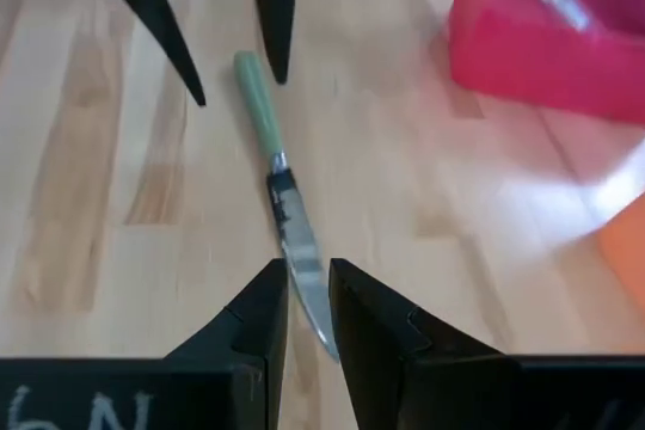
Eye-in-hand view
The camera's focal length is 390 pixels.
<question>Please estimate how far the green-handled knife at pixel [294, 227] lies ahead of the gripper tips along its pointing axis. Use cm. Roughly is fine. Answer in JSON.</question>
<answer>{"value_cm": 12}</answer>
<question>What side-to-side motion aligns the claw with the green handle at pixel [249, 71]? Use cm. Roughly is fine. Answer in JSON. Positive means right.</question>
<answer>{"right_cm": -3}</answer>
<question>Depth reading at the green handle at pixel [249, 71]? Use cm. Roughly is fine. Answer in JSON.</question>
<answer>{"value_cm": 28}</answer>
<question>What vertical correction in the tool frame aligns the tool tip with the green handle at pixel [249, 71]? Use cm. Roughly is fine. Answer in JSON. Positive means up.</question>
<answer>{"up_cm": 5}</answer>
